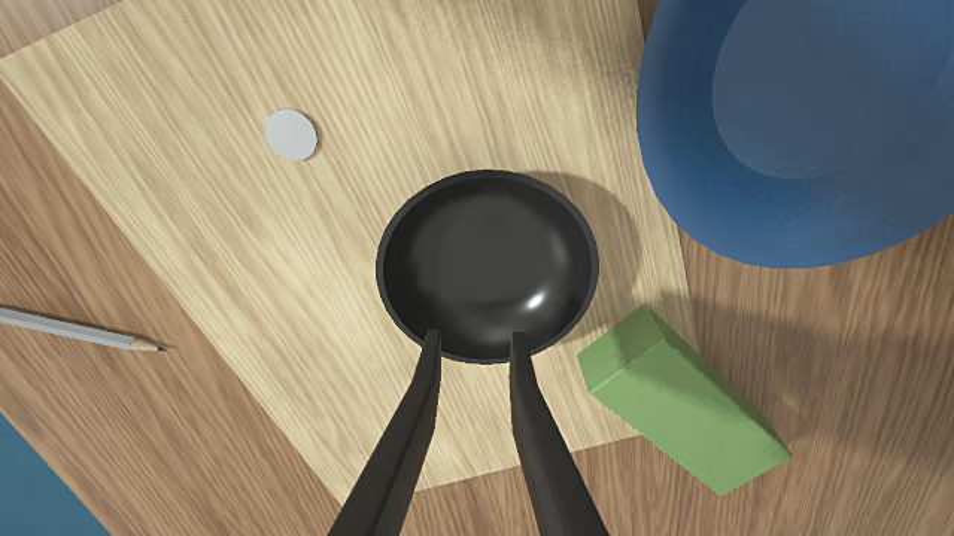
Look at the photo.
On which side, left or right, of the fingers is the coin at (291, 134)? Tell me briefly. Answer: Left for the coin at (291, 134).
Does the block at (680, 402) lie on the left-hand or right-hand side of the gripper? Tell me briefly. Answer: Right.
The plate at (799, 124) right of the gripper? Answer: Yes
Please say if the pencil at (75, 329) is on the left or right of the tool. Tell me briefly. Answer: Left!
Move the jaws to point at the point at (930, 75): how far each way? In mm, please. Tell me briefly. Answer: Roughly 171 mm to the right and 78 mm up.
